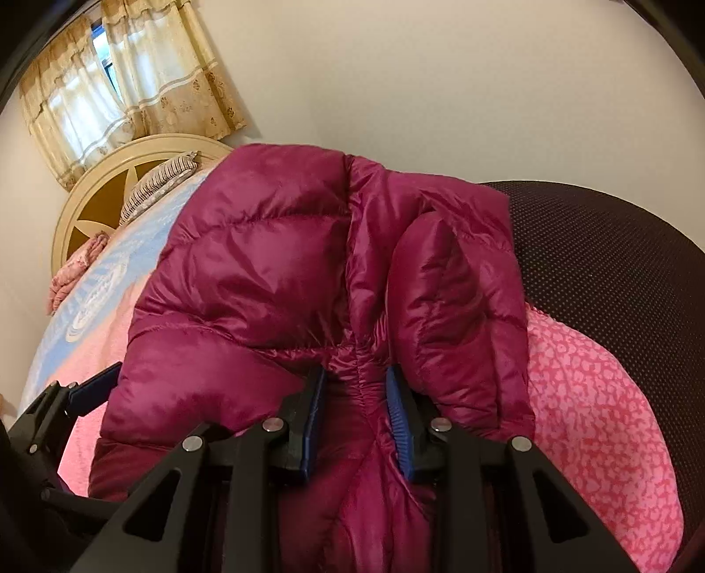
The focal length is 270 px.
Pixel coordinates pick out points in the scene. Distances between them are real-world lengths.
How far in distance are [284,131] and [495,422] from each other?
2162mm

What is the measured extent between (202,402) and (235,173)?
129mm

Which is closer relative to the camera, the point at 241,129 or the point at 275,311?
the point at 275,311

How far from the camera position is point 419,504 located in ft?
0.223

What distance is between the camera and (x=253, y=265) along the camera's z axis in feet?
0.394

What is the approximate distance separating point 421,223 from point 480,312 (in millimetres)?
47

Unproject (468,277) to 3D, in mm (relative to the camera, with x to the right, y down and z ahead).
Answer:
(49, -13, 110)

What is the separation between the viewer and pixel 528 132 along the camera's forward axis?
60.6 cm

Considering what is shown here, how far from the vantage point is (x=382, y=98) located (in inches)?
40.49

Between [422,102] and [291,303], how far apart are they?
118.2cm

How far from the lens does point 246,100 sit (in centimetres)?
139.1

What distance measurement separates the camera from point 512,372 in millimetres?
100

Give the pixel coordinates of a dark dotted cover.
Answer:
(617, 273)

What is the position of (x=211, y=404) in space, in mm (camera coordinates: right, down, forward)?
(-61, 41, 98)

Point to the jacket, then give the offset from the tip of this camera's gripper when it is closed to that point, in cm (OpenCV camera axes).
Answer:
(273, 273), offset (-3.8, -5.1, -1.1)

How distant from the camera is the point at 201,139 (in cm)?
134.6

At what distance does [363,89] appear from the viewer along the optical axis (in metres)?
1.071

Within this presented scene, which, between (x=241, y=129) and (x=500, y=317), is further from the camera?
(x=241, y=129)

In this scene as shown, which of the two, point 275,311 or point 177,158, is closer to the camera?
point 275,311

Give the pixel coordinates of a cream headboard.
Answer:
(110, 176)
